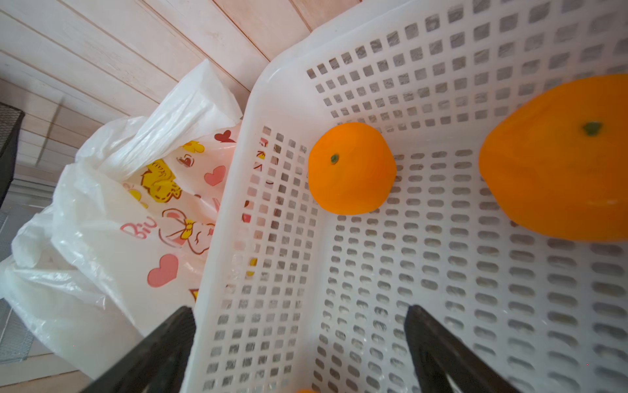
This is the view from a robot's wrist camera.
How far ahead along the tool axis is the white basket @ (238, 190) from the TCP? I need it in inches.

Close to 3.9 inches.

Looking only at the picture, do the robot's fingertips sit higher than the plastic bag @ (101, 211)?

No.

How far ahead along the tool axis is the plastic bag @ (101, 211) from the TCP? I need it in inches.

Close to 3.6 inches.

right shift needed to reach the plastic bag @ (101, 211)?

No.

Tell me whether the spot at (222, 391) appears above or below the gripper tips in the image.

In the image, the spot at (222, 391) is below the gripper tips.

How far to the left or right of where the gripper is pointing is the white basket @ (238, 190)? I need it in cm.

5.3 centimeters left, roughly.

